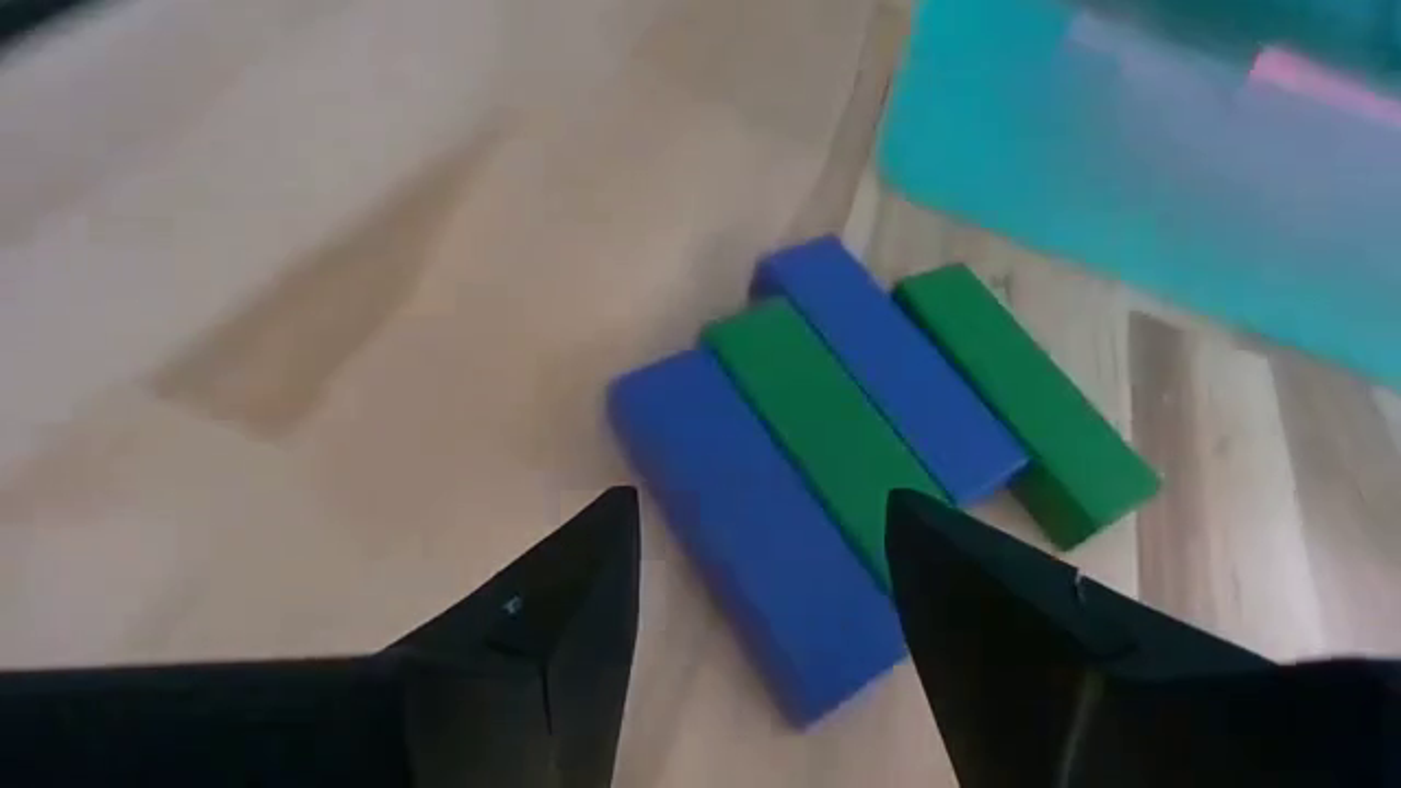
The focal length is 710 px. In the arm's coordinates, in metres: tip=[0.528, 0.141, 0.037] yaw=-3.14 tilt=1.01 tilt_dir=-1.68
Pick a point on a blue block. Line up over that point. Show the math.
Blue block: at (804, 603)
Spot straight below the gripper: (747, 581)
Gap right in the image ≈ 0.010 m
Gap up in the image ≈ -0.004 m
Image right, in the arm's axes = (cos(yaw), sin(yaw)) = (cos(-3.14), sin(-3.14)) = (-1.000, -0.002)
Image up, in the arm's axes = (-sin(yaw), cos(yaw)) = (0.002, -1.000)
Move = gap right × image right + gap up × image up = 0.010 × (-1.000, -0.002) + (-0.004) × (0.002, -1.000) = (-0.010, 0.004) m
Target = tip + move = (0.528, 0.141) + (-0.010, 0.004) = (0.518, 0.145) m
Distance to move = √((-0.010)² + 0.004²) = 0.011 m
Lined up already (within 0.02 m)? 0.011 < 0.02, so yes
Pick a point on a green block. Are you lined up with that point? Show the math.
Green block: at (1086, 480)
Spot straight below the gripper: (747, 581)
Gap right in the image ≈ 0.077 m
Gap up in the image ≈ 0.028 m
Image right, in the arm's axes = (cos(yaw), sin(yaw)) = (cos(-3.14), sin(-3.14)) = (-1.000, -0.002)
Image up, in the arm's axes = (-sin(yaw), cos(yaw)) = (0.002, -1.000)
Move = gap right × image right + gap up × image up = 0.077 × (-1.000, -0.002) + 0.028 × (0.002, -1.000) = (-0.077, -0.028) m
Target = tip + move = (0.528, 0.141) + (-0.077, -0.028) = (0.451, 0.113) m
Distance to move = √((-0.077)² + (-0.028)²) = 0.082 m
Lined up (within 0.02 m)? 0.082 ≥ 0.02, so no
